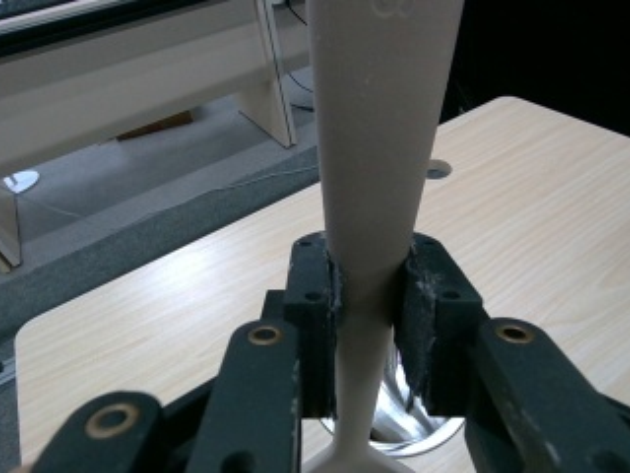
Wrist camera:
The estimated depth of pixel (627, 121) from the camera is 88.0 centimetres.
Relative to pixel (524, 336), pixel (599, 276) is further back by 35.1 centimetres.
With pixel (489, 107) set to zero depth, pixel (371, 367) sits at -57.5 centimetres.
